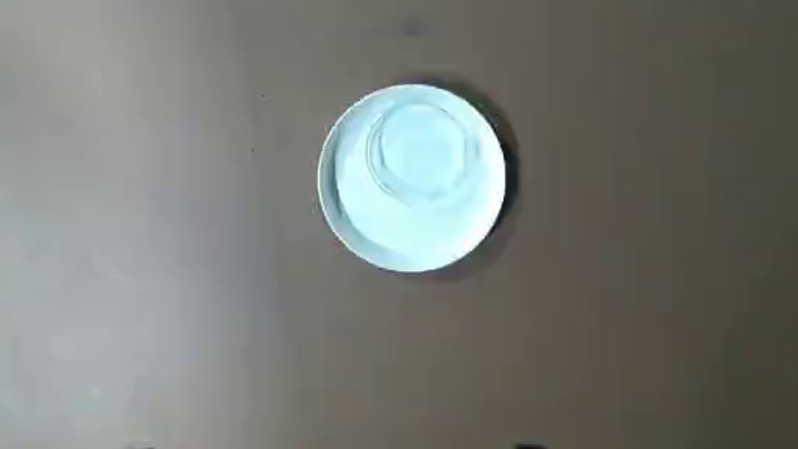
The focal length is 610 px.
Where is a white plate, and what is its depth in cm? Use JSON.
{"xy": [412, 159], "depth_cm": 60.4}
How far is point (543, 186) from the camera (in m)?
0.60
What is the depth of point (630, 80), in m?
0.58
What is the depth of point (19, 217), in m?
0.64
